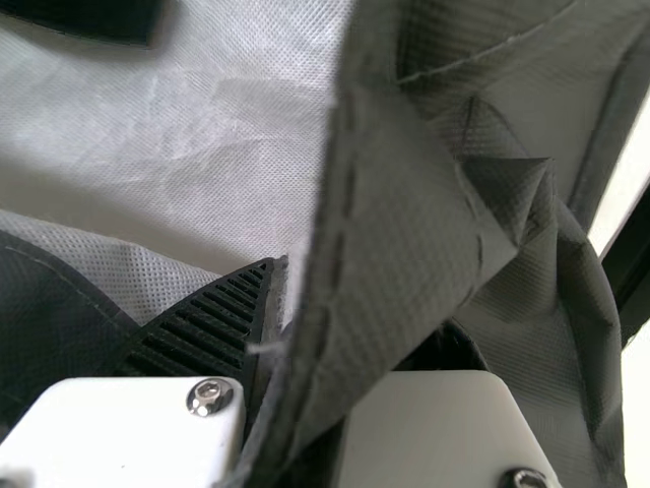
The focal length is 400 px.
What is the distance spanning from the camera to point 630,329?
278 mm

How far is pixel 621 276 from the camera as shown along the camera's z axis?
0.853 feet

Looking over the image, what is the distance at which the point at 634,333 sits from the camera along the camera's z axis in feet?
0.911

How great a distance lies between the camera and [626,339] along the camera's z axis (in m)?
0.284

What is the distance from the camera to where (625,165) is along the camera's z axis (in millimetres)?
202
